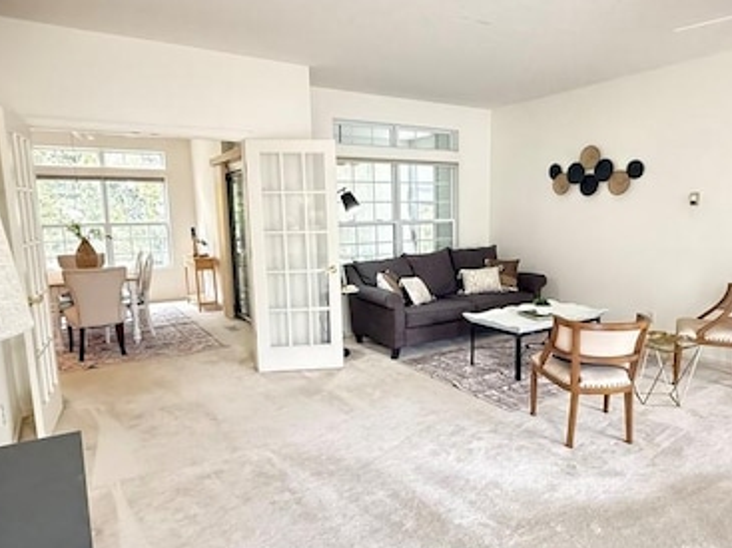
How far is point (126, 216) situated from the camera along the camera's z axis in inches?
339

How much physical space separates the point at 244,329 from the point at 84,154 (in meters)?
4.03

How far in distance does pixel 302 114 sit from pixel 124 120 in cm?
144

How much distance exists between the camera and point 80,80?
3.97 metres

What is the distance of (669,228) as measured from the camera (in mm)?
4637

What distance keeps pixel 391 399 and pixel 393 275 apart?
1826 millimetres

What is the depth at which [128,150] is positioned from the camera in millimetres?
8436

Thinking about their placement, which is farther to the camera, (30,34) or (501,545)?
(30,34)

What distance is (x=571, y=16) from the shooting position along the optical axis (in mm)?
3401

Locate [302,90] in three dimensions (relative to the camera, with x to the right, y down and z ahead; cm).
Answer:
(-54, -164, 478)

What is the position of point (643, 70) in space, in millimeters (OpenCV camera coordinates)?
(2636, -1918, 4693)

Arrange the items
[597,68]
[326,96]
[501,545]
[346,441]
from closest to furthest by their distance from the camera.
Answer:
[501,545] → [346,441] → [597,68] → [326,96]

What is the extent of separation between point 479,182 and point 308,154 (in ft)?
9.41

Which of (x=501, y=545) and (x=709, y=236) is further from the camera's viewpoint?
(x=709, y=236)

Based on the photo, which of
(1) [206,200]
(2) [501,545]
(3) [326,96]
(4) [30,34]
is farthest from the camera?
(1) [206,200]

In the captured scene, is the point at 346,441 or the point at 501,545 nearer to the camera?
the point at 501,545

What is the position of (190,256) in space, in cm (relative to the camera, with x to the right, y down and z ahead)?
(-276, -28, 874)

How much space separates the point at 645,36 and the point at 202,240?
6.93 meters

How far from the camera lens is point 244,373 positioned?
469 centimetres

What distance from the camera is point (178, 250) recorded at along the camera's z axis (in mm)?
8843

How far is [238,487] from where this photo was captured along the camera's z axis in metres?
2.76

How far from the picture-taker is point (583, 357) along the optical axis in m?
3.01

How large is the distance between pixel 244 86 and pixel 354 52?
970mm
